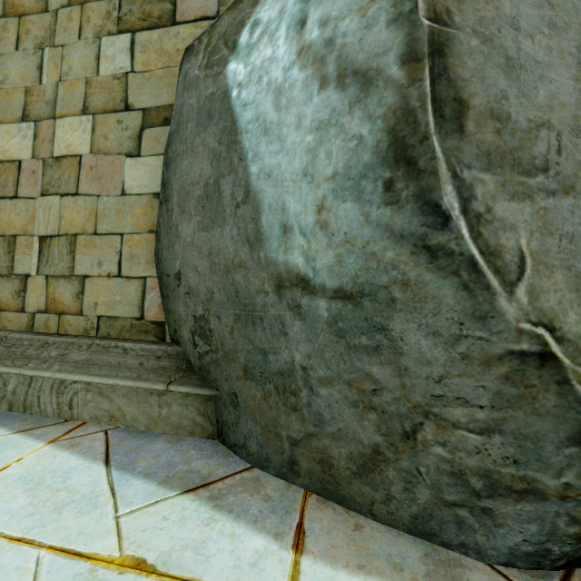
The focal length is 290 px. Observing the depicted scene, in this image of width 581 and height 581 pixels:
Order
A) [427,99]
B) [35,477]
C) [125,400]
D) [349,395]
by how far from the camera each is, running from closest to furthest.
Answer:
[427,99] < [349,395] < [35,477] < [125,400]

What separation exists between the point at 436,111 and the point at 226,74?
1.08 metres

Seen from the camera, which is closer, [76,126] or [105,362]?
[105,362]

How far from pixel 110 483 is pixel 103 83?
2.84 m

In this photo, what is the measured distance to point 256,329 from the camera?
1401 millimetres

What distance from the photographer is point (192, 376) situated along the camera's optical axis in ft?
5.95

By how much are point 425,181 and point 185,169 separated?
142 centimetres

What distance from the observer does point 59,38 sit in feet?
8.03

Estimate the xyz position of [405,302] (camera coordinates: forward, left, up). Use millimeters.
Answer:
(990, -391, -42)

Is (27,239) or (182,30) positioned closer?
(182,30)

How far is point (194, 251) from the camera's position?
175 centimetres

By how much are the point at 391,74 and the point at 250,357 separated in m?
1.26

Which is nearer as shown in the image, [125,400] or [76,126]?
[125,400]

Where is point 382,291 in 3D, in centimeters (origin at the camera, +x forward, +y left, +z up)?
(102, -32, 0)

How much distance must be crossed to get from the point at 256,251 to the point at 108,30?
2.56 meters

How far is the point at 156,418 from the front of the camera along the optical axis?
183 cm

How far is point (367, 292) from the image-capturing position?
3.46 ft

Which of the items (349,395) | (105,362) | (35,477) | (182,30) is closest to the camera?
(349,395)

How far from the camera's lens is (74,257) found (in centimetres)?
233

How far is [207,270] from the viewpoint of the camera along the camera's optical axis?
5.43 ft

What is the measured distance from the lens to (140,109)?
228 centimetres

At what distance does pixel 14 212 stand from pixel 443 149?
322cm

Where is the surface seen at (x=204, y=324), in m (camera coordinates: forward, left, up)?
(1.74, 0.51, -0.20)
